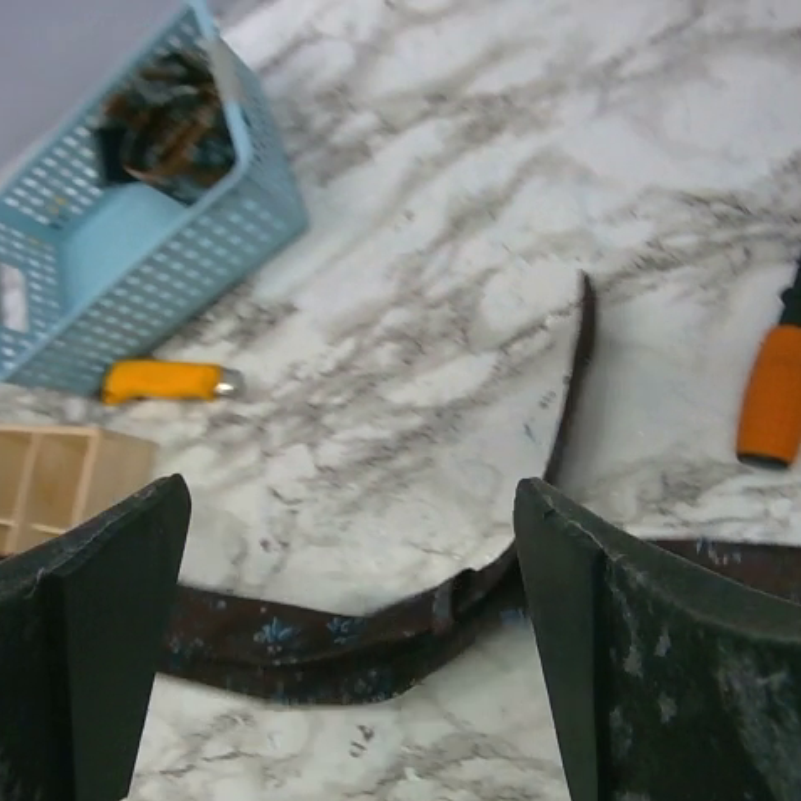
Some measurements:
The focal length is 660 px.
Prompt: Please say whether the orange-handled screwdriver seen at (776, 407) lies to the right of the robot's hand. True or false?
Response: true

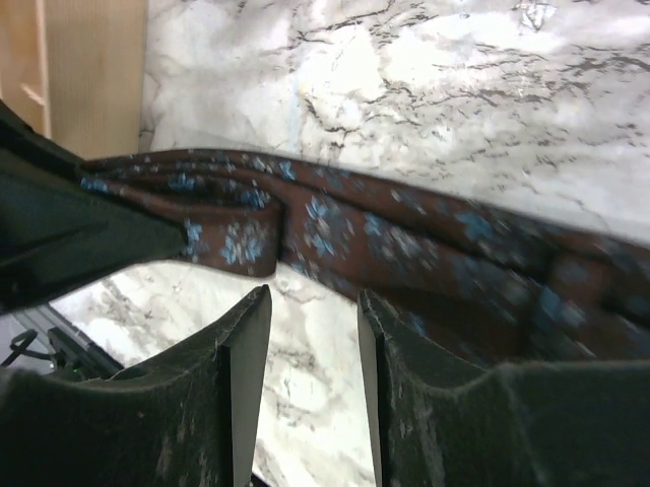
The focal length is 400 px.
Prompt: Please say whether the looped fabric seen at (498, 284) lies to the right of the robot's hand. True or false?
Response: true

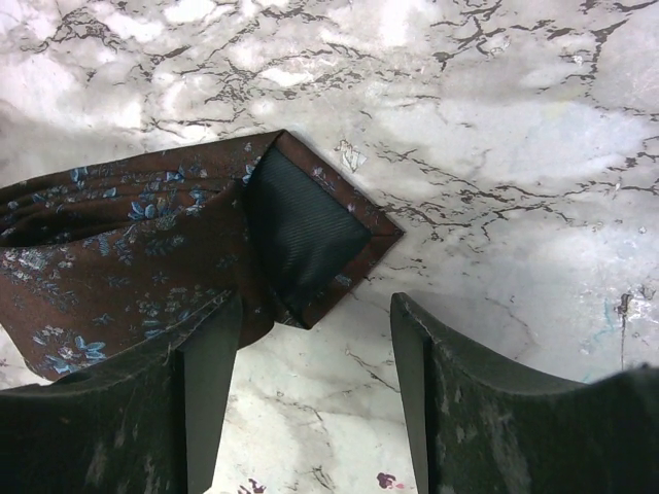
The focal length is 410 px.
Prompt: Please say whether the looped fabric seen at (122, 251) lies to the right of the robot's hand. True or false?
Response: false

